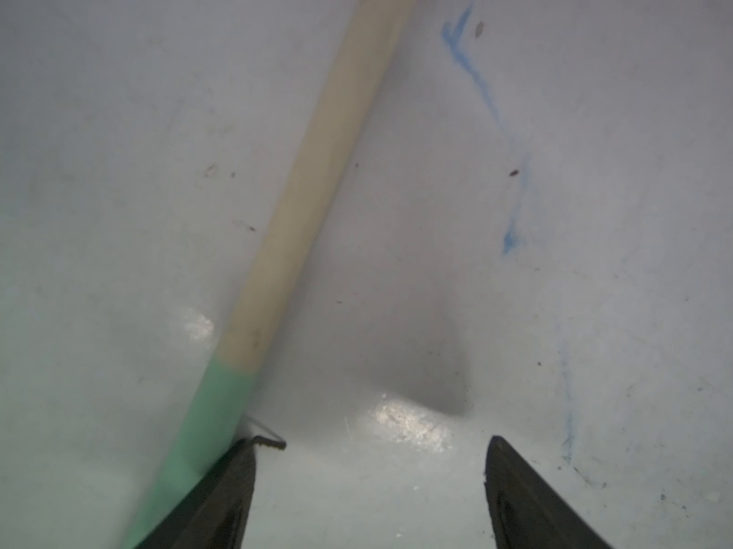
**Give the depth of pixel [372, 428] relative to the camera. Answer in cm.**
10.1

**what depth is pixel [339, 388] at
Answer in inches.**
3.7

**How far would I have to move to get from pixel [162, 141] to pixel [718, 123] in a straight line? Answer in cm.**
15.5

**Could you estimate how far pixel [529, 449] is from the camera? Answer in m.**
0.114

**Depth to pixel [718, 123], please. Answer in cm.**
9.5

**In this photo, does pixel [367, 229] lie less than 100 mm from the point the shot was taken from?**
yes

